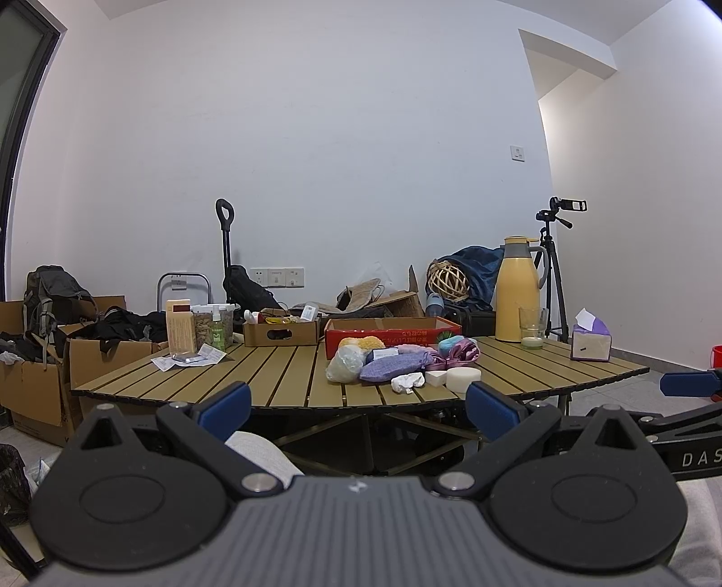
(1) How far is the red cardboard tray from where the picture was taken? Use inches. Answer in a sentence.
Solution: Along the camera's viewing axis, the red cardboard tray is 31.0 inches out.
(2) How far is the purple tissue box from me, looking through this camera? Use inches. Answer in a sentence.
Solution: Seen from the camera, the purple tissue box lies at a depth of 24.9 inches.
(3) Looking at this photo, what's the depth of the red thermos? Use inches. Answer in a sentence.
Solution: I can't tell, because I don't see any red thermos.
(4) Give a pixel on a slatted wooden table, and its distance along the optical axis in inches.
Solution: 271,375, 26.0 inches
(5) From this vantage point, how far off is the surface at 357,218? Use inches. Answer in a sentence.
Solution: Seen from the camera, the surface at 357,218 lies at a depth of 62.1 inches.
